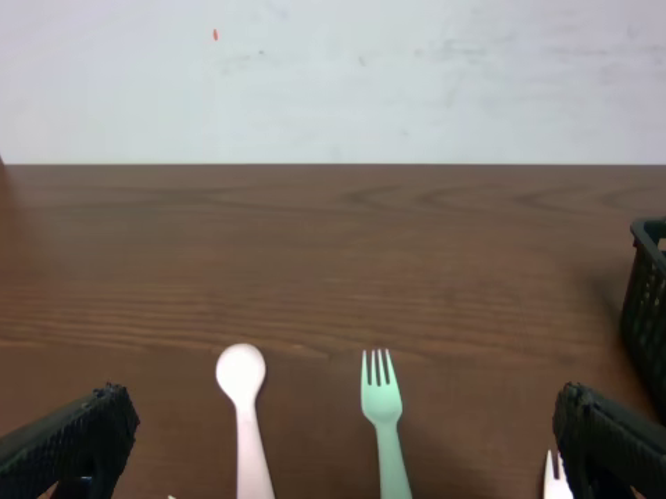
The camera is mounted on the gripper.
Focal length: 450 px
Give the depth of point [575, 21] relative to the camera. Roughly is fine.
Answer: 0.50 m
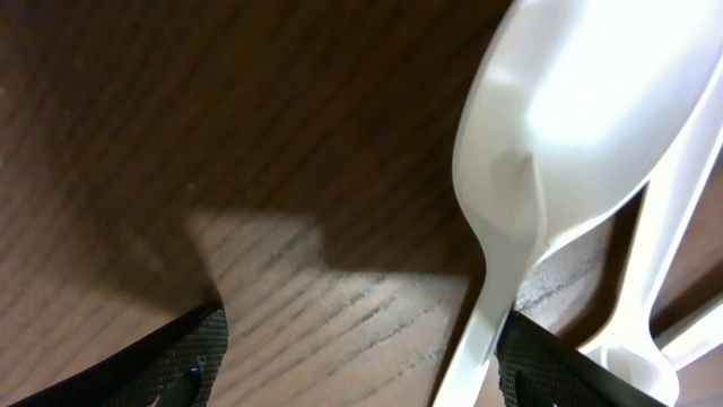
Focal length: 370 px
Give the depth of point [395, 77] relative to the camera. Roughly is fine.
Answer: 0.07 m
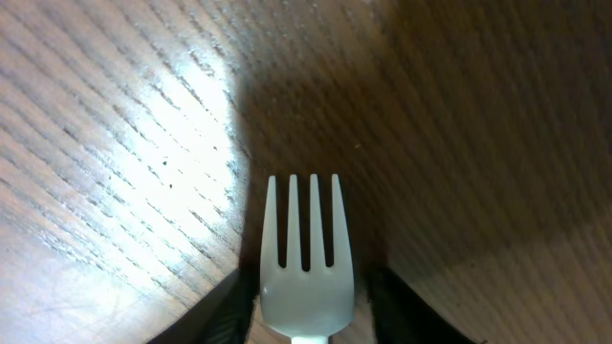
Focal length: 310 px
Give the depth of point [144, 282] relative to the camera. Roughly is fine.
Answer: 0.10 m
